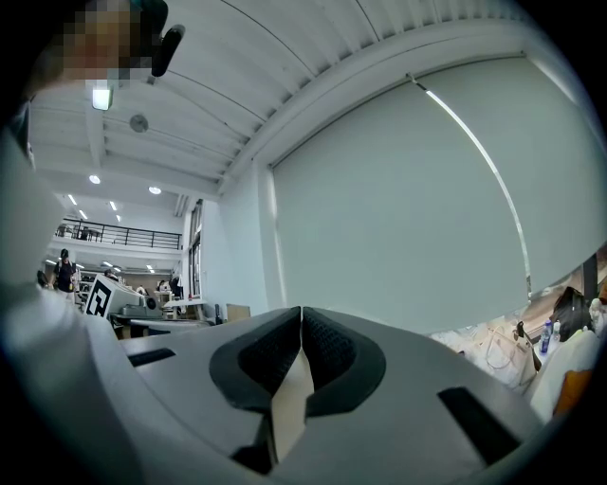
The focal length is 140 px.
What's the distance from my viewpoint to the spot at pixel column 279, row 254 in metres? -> about 1.31 metres
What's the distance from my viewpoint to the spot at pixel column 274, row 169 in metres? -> about 1.53 metres
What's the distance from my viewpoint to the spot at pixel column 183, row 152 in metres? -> about 1.32 metres
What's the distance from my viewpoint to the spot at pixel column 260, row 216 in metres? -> about 1.28 metres
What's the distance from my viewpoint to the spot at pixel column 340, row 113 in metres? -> about 1.01 metres
